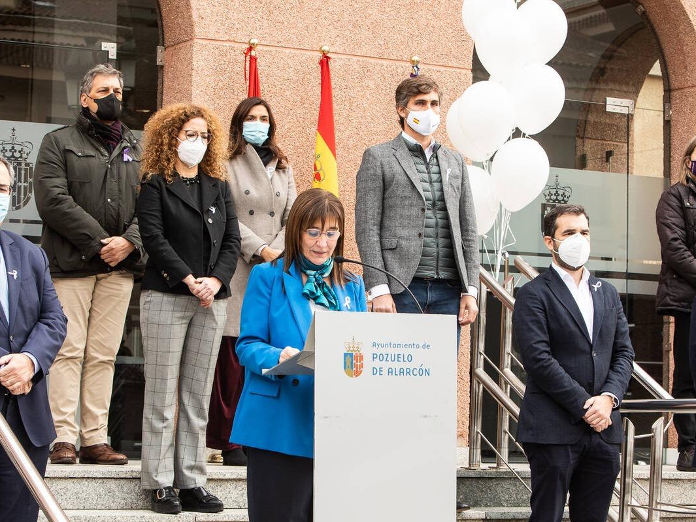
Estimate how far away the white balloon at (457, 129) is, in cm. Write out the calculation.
Edges: (453, 102), (481, 162)
Real size ≈ 37.7 cm
Size in the image = √((481 − 453)² + (162 − 102)²) = 66 px
Focal length ≈ 1190 px
Distance = focal length × real size / size in the image = 1190 × 37.7 / 66 = 679.7 cm
